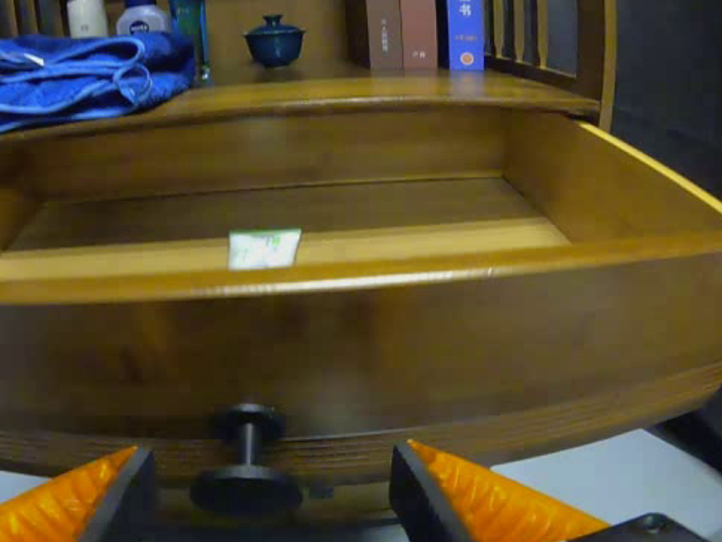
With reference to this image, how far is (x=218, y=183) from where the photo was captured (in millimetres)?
424

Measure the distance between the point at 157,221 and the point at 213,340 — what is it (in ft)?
0.92

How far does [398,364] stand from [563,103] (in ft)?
0.92

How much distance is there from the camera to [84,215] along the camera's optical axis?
0.39 meters

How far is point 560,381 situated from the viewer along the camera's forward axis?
178 mm

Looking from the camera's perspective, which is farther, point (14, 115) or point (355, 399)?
point (14, 115)

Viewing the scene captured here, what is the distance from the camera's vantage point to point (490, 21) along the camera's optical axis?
45.4 cm

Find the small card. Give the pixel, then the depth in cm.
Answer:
[264,249], 34.3 cm

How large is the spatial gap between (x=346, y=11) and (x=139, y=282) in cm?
56.0

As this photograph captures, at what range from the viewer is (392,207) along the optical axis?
0.40 meters

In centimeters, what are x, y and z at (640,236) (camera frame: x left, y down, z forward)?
(-18.5, -2.4, 28.1)

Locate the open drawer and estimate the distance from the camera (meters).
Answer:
[277, 334], 0.144 meters

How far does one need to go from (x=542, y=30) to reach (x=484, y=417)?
0.39 meters

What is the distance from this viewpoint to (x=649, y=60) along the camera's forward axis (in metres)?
0.71

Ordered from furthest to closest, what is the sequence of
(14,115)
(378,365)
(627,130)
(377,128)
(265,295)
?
(627,130)
(377,128)
(14,115)
(378,365)
(265,295)

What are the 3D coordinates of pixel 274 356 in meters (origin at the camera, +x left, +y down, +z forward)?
(0.026, 0.031, 0.149)

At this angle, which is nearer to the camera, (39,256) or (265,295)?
(265,295)

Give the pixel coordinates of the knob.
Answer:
(247,460)

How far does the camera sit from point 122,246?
346mm

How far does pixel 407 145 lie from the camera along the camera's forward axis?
0.43 metres
